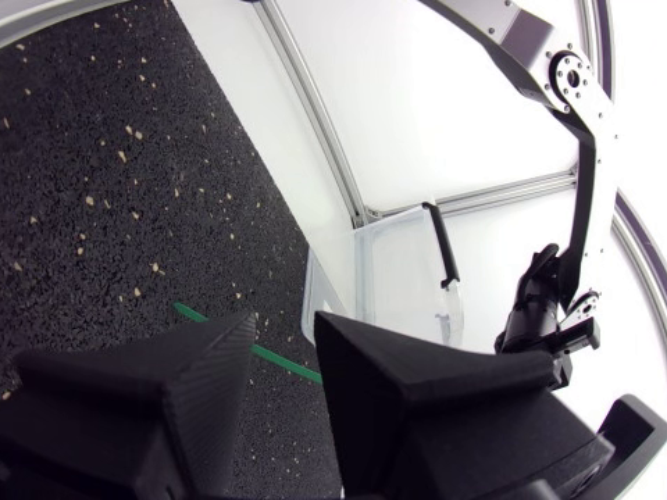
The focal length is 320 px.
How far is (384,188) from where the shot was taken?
2.790 ft

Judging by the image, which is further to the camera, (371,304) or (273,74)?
(273,74)

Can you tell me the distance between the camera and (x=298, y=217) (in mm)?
463

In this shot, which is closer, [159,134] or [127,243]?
[127,243]

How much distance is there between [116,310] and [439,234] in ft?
1.015

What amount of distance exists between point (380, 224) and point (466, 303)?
1.337 feet

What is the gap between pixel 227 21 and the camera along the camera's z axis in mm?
341

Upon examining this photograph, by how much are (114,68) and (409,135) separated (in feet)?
2.268

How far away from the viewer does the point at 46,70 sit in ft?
0.297

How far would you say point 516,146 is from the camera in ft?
2.372

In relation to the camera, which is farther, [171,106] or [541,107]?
[541,107]

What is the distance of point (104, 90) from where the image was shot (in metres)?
0.134

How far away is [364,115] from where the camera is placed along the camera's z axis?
2.279 feet

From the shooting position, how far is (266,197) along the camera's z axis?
0.334m

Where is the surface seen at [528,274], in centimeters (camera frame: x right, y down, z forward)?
(21.6, 2.9, 29.9)

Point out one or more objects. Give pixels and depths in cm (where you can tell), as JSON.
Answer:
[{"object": "tie", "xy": [210, 329]}, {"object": "bin", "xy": [414, 271], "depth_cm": 33.4}]

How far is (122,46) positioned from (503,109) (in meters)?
0.791

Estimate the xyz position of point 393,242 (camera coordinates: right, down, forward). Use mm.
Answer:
(73, -9, 375)
